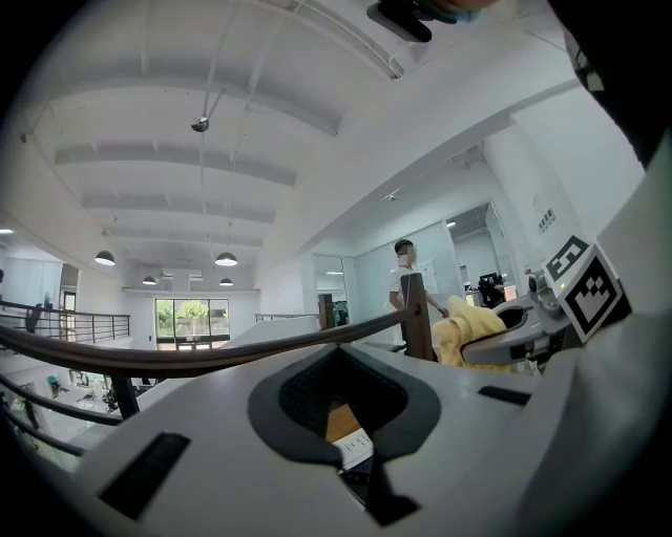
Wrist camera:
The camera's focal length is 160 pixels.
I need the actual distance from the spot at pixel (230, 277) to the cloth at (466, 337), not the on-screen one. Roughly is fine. Approximately 6.7m
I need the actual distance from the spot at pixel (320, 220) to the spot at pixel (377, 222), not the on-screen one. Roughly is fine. Approximately 2.0m
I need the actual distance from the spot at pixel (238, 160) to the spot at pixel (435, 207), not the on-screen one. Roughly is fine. Approximately 3.8m
